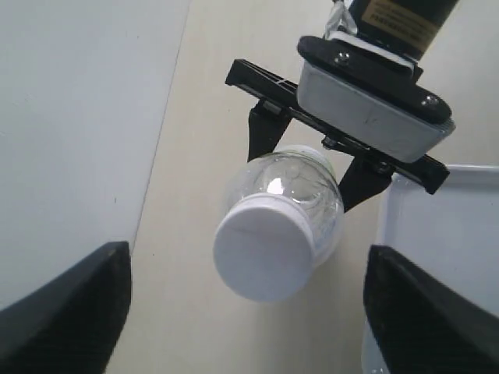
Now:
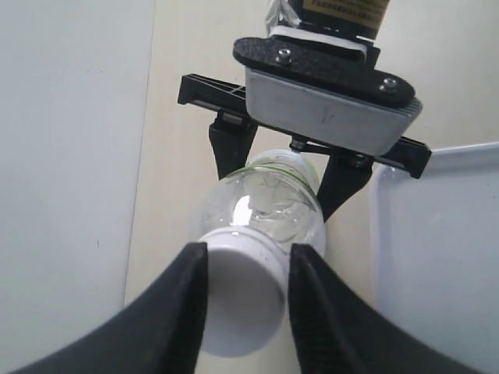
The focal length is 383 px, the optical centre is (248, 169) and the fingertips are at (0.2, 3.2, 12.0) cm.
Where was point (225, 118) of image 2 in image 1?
[266, 105]
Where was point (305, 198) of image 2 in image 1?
[332, 187]
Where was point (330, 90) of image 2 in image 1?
[379, 97]
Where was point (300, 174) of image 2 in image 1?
[326, 168]
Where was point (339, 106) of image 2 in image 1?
[383, 112]
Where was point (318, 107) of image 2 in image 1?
[365, 110]
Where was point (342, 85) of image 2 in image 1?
[390, 94]
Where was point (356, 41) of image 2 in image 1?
[405, 58]
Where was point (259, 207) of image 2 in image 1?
[290, 188]
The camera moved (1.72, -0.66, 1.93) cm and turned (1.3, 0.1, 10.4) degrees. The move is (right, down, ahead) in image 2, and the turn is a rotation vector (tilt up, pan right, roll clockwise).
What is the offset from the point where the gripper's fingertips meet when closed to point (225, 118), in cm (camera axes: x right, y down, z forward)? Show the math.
Match in image 1: (266, 105)
Lens distortion: small
Corrected for the turn = (266, 105) rotated by (-1.3, -0.1, -10.4) degrees = (254, 112)
Shift in x = 254 - 225 = 29 px
Pixels from centre = 254 - 248 = 6 px
Depth = (focal length · move right - pixels from centre · move ahead) / shift = (383 · 1.72 - 6 · 1.93) / 29 = (658.76 - 11.58) / 29 = 647.18 / 29 = 22.3 cm
Right of the camera = (x - centre x) · depth / focal length = (225 - 248) · 22.3 / 383 = -1.3 cm
Down from the camera = (y - centre y) · depth / focal length = (118 - 169) · 22.3 / 383 = -3.0 cm
Offset = (right, down, depth) - fingertips = (-1.3, -3.0, 22.3) - (0.2, 3.2, 12.0) = (-1.5, -6.2, 10.3) cm
Would the fingertips close on that exact spot? no
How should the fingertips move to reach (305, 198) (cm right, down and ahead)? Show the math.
Match in image 1: (332, 187)
Lens distortion: small
Corrected for the turn = (332, 187) rotated by (-1.3, -0.1, -10.4) degrees = (334, 180)
Shift in x = 334 - 305 = 29 px
Pixels from centre = 334 - 248 = 86 px
Depth = (focal length · move right - pixels from centre · move ahead) / shift = (383 · 1.72 - 86 · 1.93) / 29 = (658.76 - 165.98) / 29 = 492.78 / 29 = 17.0 cm
Right of the camera = (x - centre x) · depth / focal length = (305 - 248) · 17.0 / 383 = 2.5 cm
Down from the camera = (y - centre y) · depth / focal length = (198 - 169) · 17.0 / 383 = 1.3 cm
Offset = (right, down, depth) - fingertips = (2.5, 1.3, 17.0) - (0.2, 3.2, 12.0) = (2.3, -1.9, 5.0) cm
Would the fingertips close on that exact spot? no
